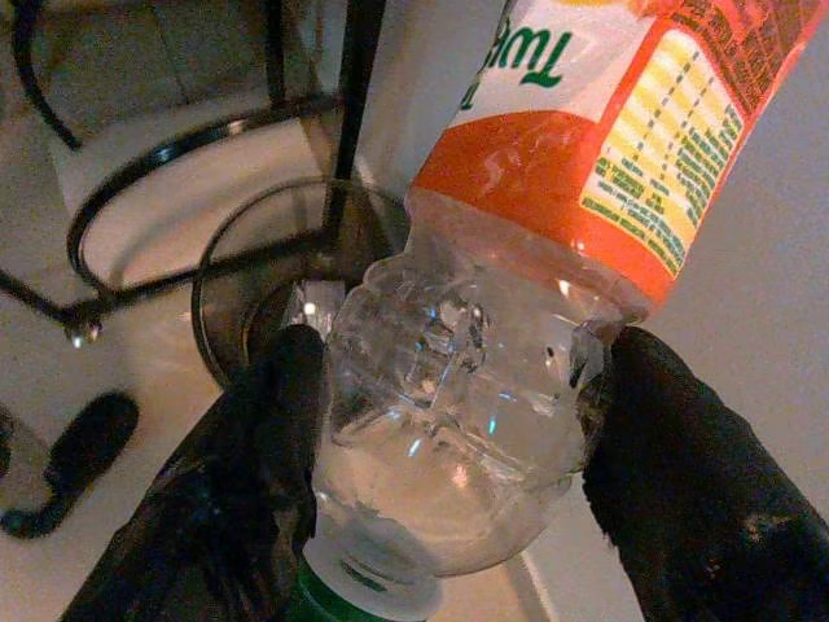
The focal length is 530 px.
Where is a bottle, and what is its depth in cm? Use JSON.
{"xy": [560, 200], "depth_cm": 7.2}
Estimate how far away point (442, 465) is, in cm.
9.0
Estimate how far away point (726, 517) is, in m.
0.061
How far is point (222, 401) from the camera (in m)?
0.075
